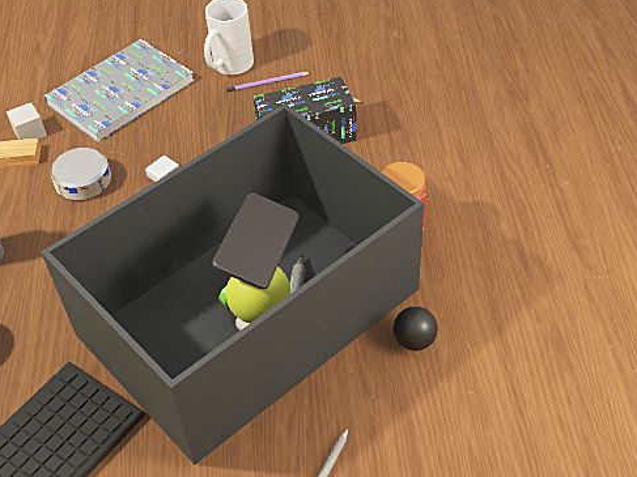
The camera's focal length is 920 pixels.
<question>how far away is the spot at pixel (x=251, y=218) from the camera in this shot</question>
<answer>About 45.3 inches from the camera.</answer>
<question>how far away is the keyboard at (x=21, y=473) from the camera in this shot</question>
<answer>About 42.1 inches from the camera.</answer>
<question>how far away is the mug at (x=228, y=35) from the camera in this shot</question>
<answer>About 59.2 inches from the camera.</answer>
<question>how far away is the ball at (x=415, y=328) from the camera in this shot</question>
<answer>About 44.8 inches from the camera.</answer>
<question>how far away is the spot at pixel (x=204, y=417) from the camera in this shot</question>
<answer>About 40.9 inches from the camera.</answer>
